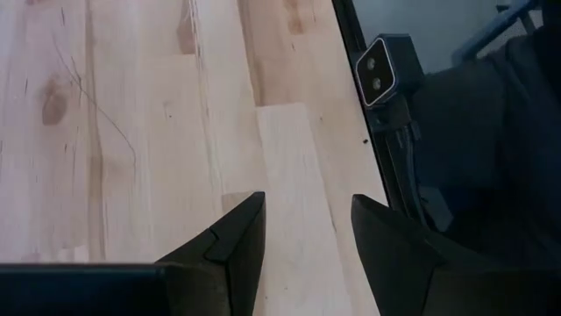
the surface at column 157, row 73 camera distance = 23.8 cm
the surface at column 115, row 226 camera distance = 20.2 cm
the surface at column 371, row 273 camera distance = 8.9 cm
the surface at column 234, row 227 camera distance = 7.6 cm
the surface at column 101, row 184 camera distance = 20.8 cm
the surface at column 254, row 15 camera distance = 26.7 cm
